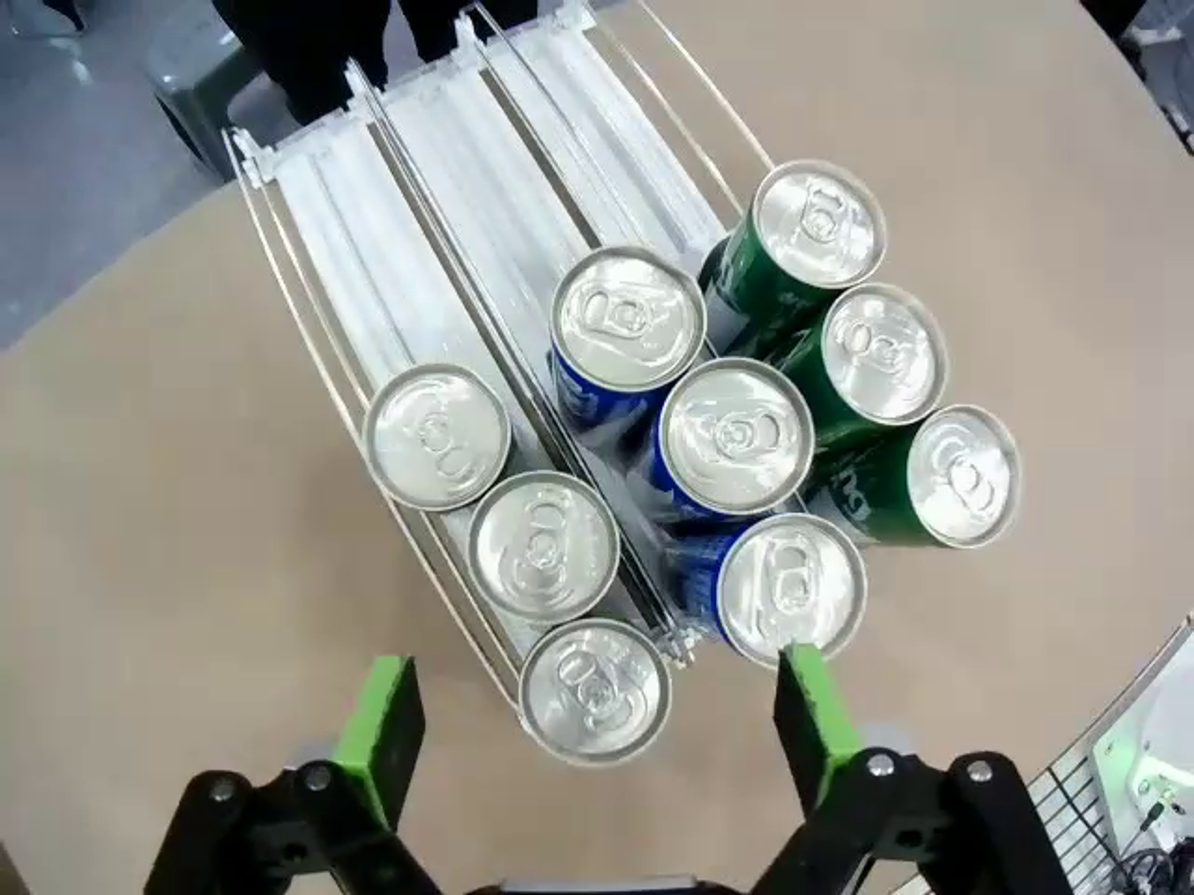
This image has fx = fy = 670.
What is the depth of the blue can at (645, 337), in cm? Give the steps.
True size ≈ 5.0 cm
Edges: (553, 337), (704, 337)
Apparent size = 704 − 553 = 151 px
Depth = focal length × true size / apparent size = 670 × 5.0 / 151 = 22.2 cm
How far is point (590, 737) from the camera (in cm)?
21.6
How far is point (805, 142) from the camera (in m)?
0.383
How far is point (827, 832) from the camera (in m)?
0.081
